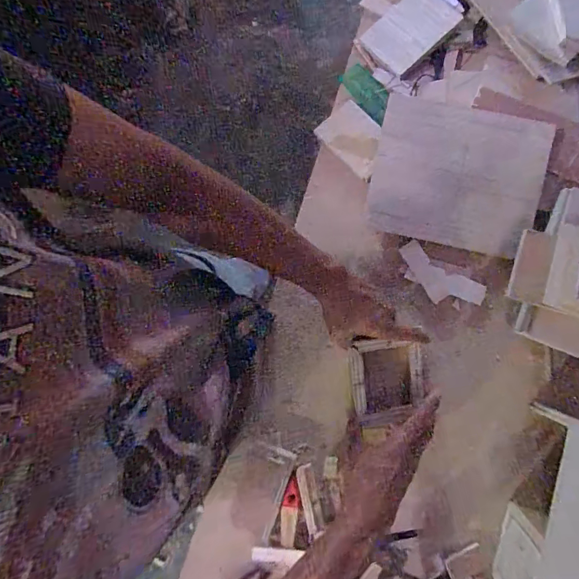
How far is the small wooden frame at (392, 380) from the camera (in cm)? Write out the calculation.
Edge pixels: (379, 341), (379, 431)
True span: about 12.1 cm
Apparent span = 431 - 341 = 90 px
Focal length: about 400 px
Depth = focal length * true span / apparent span = 400 * 12.1 / 90 = 53.8 cm
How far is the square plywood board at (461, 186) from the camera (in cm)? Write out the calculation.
Edge pixels: (375, 158), (541, 194)
True span: about 25.4 cm
Apparent span = sqrt((541 - 375)^2 + (194 - 158)^2) = 170 px
Depth = focal length * true span / apparent span = 400 * 25.4 / 170 = 59.8 cm
